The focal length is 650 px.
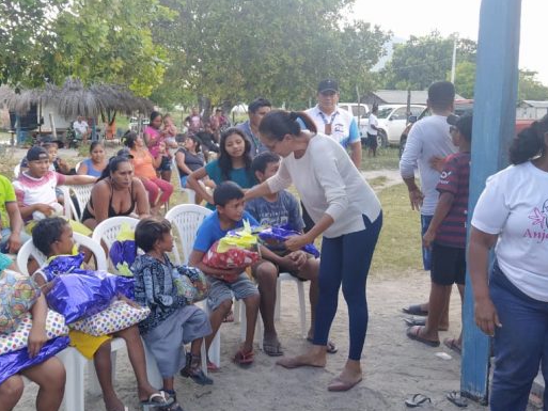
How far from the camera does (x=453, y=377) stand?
4.17 meters

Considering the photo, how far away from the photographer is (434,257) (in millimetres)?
4498

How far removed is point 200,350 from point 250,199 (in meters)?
1.11

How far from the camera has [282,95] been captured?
70.5 ft

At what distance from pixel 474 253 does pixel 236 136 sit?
2.86 meters

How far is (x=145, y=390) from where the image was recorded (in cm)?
345

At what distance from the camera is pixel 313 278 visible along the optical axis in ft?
15.2

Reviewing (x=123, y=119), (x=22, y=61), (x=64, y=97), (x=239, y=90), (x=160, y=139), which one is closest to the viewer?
(x=22, y=61)

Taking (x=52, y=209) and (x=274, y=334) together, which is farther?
(x=52, y=209)

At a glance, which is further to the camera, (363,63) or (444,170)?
(363,63)

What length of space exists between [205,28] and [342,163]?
17.5 meters

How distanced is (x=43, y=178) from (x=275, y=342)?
294cm

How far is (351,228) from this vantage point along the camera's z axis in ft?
12.3

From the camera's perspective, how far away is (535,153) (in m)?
2.76

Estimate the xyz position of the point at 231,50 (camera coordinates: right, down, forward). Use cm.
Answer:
(-135, -485, 2043)

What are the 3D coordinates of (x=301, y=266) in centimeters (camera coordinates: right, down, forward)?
(19, 42, 455)

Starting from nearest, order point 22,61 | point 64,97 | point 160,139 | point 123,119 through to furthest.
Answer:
point 22,61, point 160,139, point 64,97, point 123,119

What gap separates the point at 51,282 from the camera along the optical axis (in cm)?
312

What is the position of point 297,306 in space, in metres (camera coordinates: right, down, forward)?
(0.20, 0.87, 5.63)

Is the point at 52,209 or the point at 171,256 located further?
the point at 52,209

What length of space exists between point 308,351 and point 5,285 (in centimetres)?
208

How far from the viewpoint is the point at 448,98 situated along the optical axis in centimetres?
491

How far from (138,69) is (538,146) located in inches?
292
